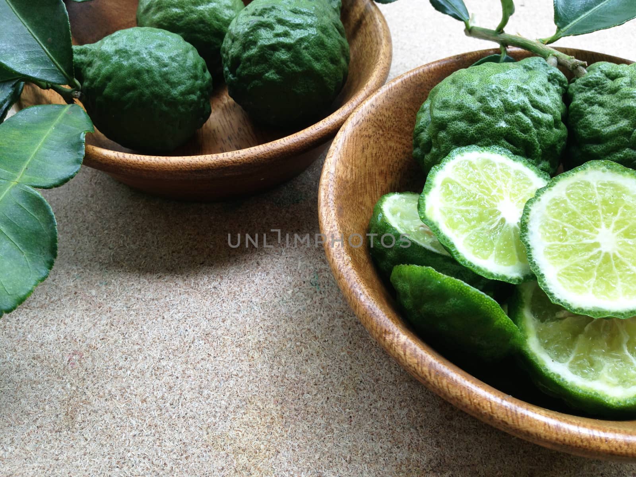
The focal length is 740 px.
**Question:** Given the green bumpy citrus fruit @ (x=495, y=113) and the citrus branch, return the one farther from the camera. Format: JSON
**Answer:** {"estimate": "citrus branch"}

